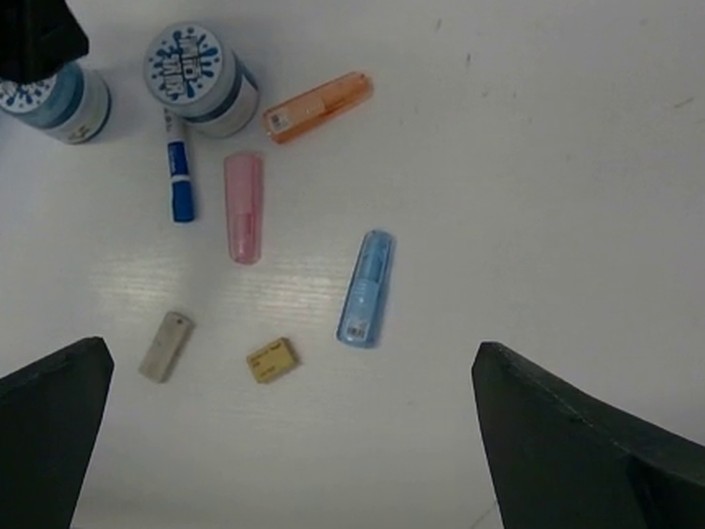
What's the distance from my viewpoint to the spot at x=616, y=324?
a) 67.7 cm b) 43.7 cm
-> b
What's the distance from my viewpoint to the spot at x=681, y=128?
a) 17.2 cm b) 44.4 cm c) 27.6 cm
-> b
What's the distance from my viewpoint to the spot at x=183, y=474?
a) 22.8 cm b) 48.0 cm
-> b
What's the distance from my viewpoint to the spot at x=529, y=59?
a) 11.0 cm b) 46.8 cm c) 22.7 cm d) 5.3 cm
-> b
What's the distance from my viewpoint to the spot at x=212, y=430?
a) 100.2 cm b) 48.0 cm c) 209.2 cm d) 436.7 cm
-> b
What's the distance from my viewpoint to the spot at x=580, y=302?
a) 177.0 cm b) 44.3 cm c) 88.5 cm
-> b
